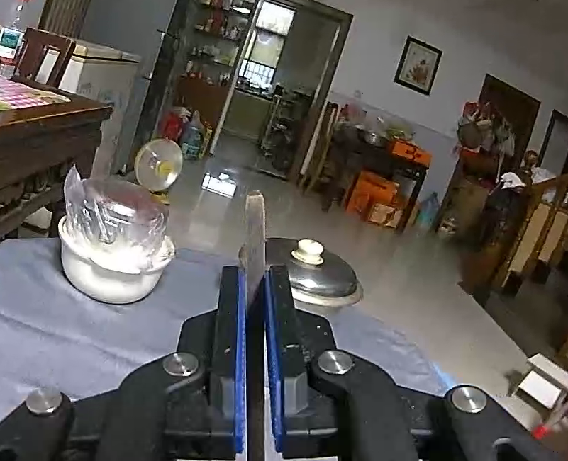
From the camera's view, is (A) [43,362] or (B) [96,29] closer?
(A) [43,362]

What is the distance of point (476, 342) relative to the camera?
243.1cm

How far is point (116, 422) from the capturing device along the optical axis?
64 mm

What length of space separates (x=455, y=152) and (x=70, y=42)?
4.651 m

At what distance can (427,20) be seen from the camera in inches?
174.72

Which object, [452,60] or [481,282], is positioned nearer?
[481,282]

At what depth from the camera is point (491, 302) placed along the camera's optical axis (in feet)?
9.881

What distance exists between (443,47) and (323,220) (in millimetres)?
2632

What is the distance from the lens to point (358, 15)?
14.414 feet

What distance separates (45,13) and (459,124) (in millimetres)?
4529

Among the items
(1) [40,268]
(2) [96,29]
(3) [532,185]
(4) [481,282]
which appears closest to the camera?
(1) [40,268]

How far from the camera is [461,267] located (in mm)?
3983

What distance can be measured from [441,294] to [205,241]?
1.755 meters

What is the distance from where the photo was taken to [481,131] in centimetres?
488.1

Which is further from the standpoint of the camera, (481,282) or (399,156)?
(399,156)

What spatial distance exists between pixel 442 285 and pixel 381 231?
107.7cm

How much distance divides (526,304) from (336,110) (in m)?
2.878

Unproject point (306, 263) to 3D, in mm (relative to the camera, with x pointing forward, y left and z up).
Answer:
(711, -37, -54)

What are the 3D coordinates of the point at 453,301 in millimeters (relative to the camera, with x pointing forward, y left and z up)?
(2977, -1227, -540)

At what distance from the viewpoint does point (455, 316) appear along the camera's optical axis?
272.2 centimetres

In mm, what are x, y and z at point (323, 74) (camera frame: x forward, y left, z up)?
(4647, -465, 1738)

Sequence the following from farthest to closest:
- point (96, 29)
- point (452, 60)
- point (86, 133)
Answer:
point (452, 60), point (96, 29), point (86, 133)

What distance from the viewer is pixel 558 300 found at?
2722 millimetres
